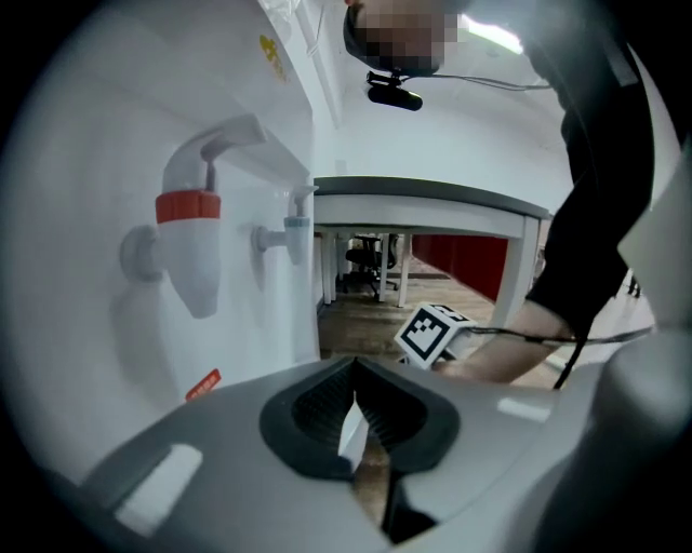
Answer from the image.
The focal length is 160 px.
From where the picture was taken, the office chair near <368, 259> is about 162 centimeters away.
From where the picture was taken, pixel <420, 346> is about 18 centimeters away.
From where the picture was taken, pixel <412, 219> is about 25 centimeters away.
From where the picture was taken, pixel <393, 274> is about 214 centimeters away.
